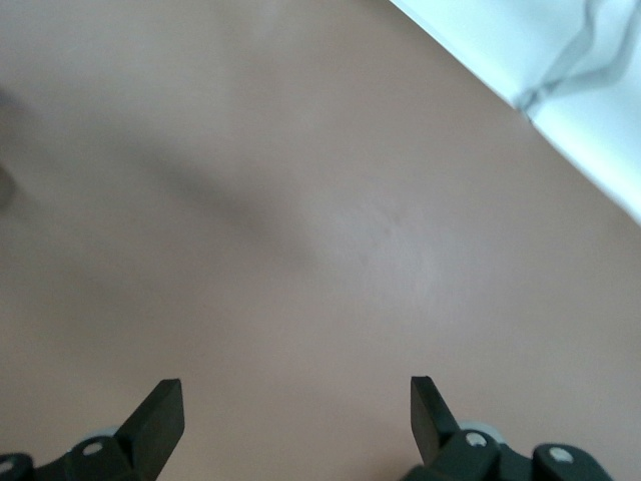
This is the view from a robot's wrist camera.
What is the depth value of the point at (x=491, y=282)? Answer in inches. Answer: Roughly 20.7 in.
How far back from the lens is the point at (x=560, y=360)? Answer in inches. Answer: Estimated at 21.2 in.
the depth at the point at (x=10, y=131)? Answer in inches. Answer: It's about 19.1 in away.
